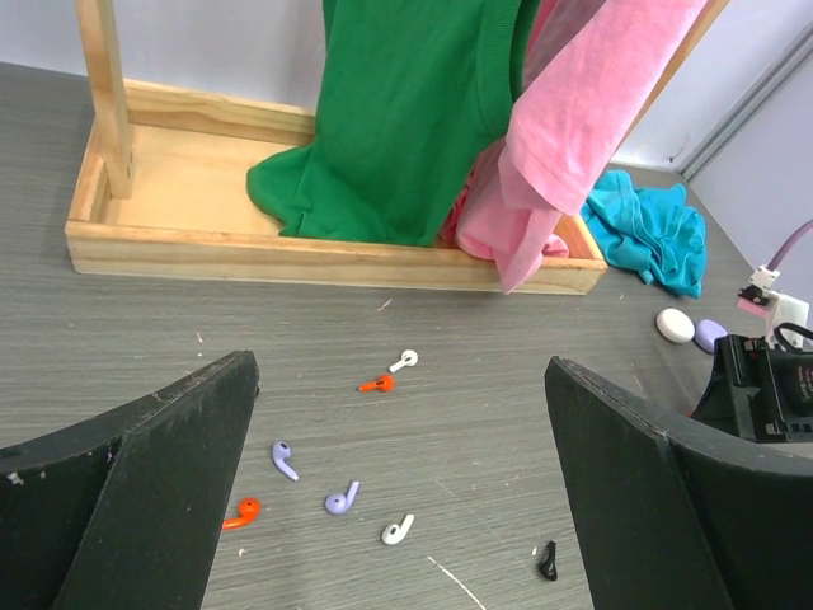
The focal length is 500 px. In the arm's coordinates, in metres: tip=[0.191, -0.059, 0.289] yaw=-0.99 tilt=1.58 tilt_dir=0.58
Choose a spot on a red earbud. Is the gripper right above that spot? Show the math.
Red earbud: at (249, 507)
Where the gripper would land: (283, 568)
Gap right in the picture ≈ -0.032 m
Gap up in the picture ≈ 0.037 m
Picture right, in the arm's axes = (cos(yaw), sin(yaw)) = (cos(-0.99), sin(-0.99)) = (0.549, -0.836)
Picture up, in the arm's axes = (-sin(yaw), cos(yaw)) = (0.836, 0.549)
Move = gap right × picture right + gap up × picture up = -0.032 × (0.549, -0.836) + 0.037 × (0.836, 0.549) = (0.013, 0.047) m
Goal = tip + move = (0.191, -0.059) + (0.013, 0.047) = (0.204, -0.012) m
Distance to move = √(0.013² + 0.047²) = 0.049 m
Lined up (within 0.02 m)? 0.049 ≥ 0.02, so no
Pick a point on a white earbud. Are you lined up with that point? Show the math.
White earbud: at (396, 533)
Where the gripper would land: (283, 568)
Gap right in the picture ≈ 0.083 m
Gap up in the picture ≈ 0.029 m
Picture right, in the arm's axes = (cos(yaw), sin(yaw)) = (cos(-0.99), sin(-0.99)) = (0.549, -0.836)
Picture up, in the arm's axes = (-sin(yaw), cos(yaw)) = (0.836, 0.549)
Move = gap right × picture right + gap up × picture up = 0.083 × (0.549, -0.836) + 0.029 × (0.836, 0.549) = (0.070, -0.053) m
Goal = tip + move = (0.191, -0.059) + (0.070, -0.053) = (0.261, -0.112) m
Distance to move = √(0.070² + (-0.053)²) = 0.088 m
Lined up (within 0.02 m)? 0.088 ≥ 0.02, so no
